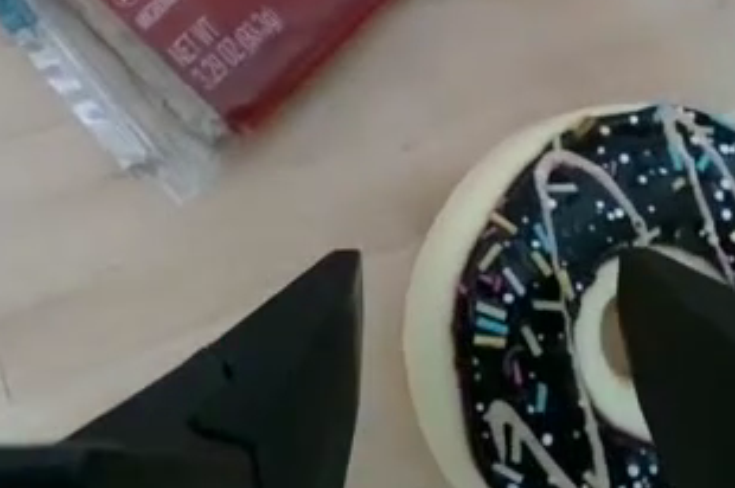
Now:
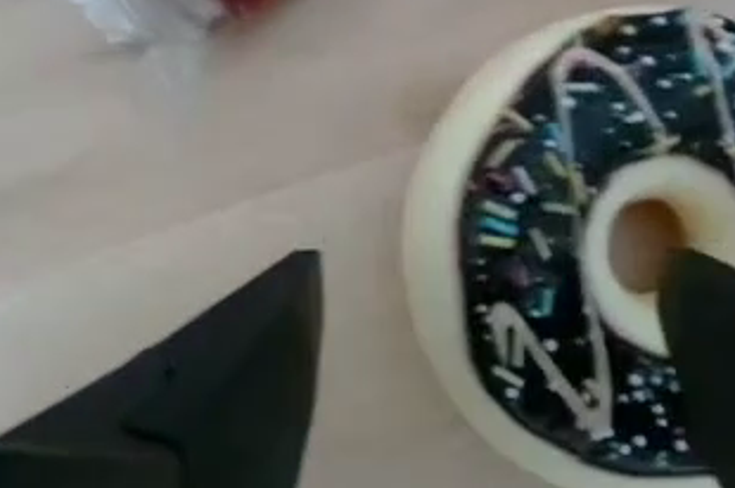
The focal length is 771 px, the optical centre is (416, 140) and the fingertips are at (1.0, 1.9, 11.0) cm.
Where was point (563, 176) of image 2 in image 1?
[549, 274]
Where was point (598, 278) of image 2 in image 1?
[590, 371]
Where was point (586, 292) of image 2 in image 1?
[580, 386]
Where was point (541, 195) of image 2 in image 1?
[530, 294]
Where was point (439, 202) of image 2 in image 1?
[435, 306]
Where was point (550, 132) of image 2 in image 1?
[535, 232]
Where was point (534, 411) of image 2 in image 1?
out of view
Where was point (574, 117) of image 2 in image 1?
[557, 217]
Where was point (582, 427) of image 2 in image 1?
out of view
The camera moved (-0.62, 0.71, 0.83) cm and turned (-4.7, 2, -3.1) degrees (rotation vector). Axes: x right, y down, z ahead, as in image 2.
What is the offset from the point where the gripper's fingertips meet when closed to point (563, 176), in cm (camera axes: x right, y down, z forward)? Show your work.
In image 1: (549, 274)
Lens distortion: small
Corrected for the turn = (549, 274) rotated by (4.7, -2, 3.1) degrees = (515, 215)
Shift in x = 515 − 563 = -48 px
Pixels from centre = 515 − 416 = 99 px
Depth = (focal length × move right − pixels from centre × move ahead) ÷ shift = (771 × (-0.62) − 99 × 0.83) ÷ (-48) = (-478.02 − 82.17) ÷ (-48) = -560.19 ÷ (-48) = 11.7 cm
Right of the camera = (x − centre x) × depth ÷ focal length = (563 − 416) × 11.7 ÷ 771 = 2.2 cm
Down from the camera = (y − centre y) × depth ÷ focal length = (176 − 140) × 11.7 ÷ 771 = 0.5 cm
From the fingertips = (right, down, depth) − fingertips = (2.2, 0.5, 11.7) − (1.0, 1.9, 11.0) = (1.2, -1.4, 0.7) cm
Between the fingers? maybe
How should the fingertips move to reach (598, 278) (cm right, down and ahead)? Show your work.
In image 1: (590, 371)
Lens distortion: small
Corrected for the turn = (590, 371) rotated by (4.7, -2, 3.1) degrees = (548, 310)
Shift in x = 548 − 598 = -50 px
Pixels from centre = 548 − 416 = 132 px
Depth = (focal length × move right − pixels from centre × move ahead) ÷ shift = (771 × (-0.62) − 132 × 0.83) ÷ (-50) = (-478.02 − 109.56) ÷ (-50) = -587.58 ÷ (-50) = 11.8 cm
Right of the camera = (x − centre x) × depth ÷ focal length = (598 − 416) × 11.8 ÷ 771 = 2.8 cm
Down from the camera = (y − centre y) × depth ÷ focal length = (278 − 140) × 11.8 ÷ 771 = 2.1 cm
From the fingertips = (right, down, depth) − fingertips = (2.8, 2.1, 11.8) − (1.0, 1.9, 11.0) = (1.8, 0.2, 0.8) cm
Between the fingers? maybe
